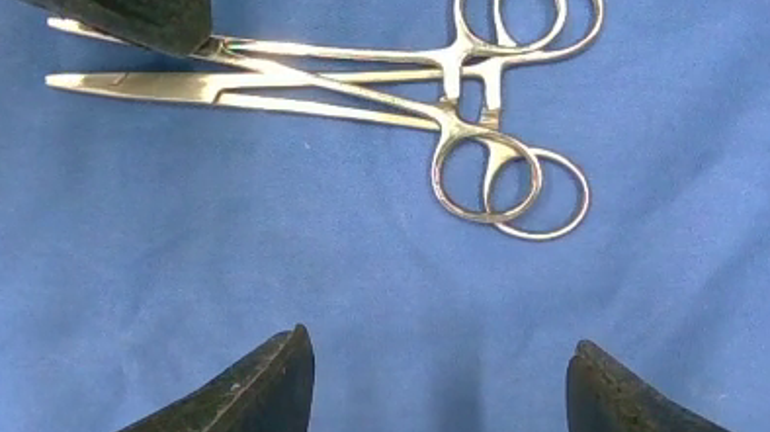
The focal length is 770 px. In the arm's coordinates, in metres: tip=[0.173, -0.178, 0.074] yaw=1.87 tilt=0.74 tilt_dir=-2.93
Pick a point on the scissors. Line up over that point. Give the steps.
Scissors: pixel (235, 90)
Where the gripper would land: (421, 307)
Gap right in the picture: about -0.047 m
Gap up in the picture: about 0.056 m
Picture right, in the arm's axes = (cos(yaw), sin(yaw)) = (cos(1.87), sin(1.87)) = (-0.295, 0.956)
Picture up, in the arm's axes = (-sin(yaw), cos(yaw)) = (-0.956, -0.295)
Move = gap right * picture right + gap up * picture up = -0.047 * (-0.295, 0.956) + 0.056 * (-0.956, -0.295) = (-0.040, -0.061) m
New position = tip + move = (0.173, -0.178) + (-0.040, -0.061) = (0.133, -0.239) m
Length of the move = sqrt((-0.040)^2 + (-0.061)^2) = 0.073 m
Lined up already (within 0.02 m)? 0.073 >= 0.02, so no
